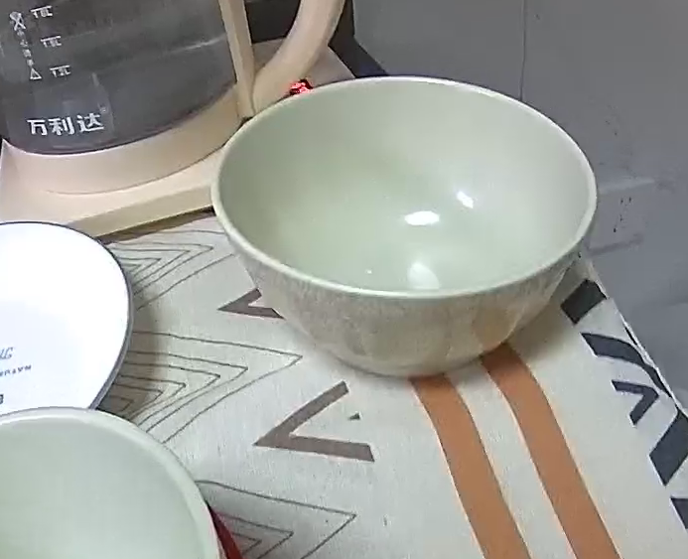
The estimated depth of point 342,251 from the camera is 34.3 cm.
Measured from the camera, the closer of point 558,306 and point 493,304 is point 493,304.
The distance from point 342,251 to point 475,57 is 32.5 cm.
Of point 215,115 and point 475,57, the lower depth value goes to point 215,115.
